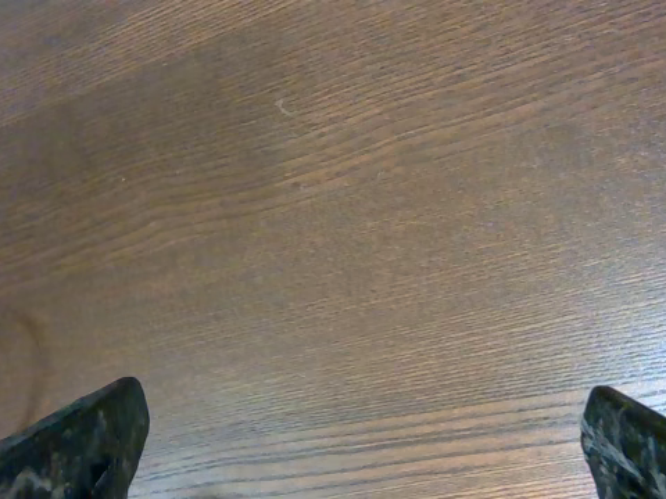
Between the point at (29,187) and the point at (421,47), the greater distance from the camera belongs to the point at (29,187).
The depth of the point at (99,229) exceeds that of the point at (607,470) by 0.211 m.
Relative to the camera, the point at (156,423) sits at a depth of 0.296 m.
